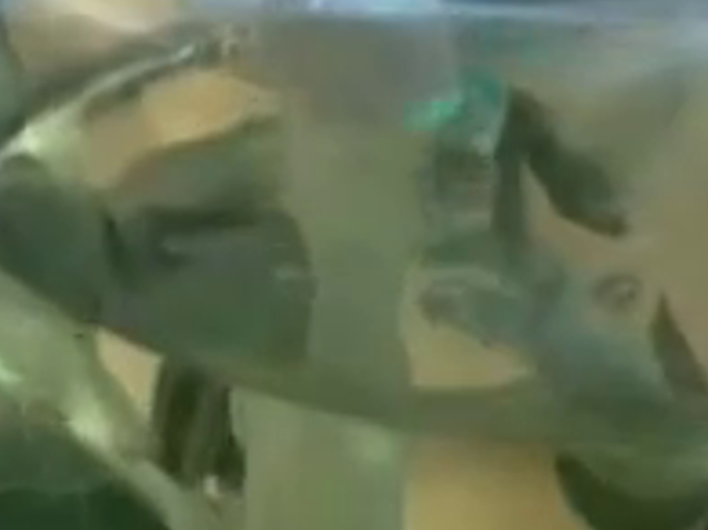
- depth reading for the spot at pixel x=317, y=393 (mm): 67
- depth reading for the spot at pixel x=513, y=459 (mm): 72
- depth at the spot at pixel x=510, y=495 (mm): 73
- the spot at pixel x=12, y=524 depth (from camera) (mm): 72
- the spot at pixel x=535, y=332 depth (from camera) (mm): 68
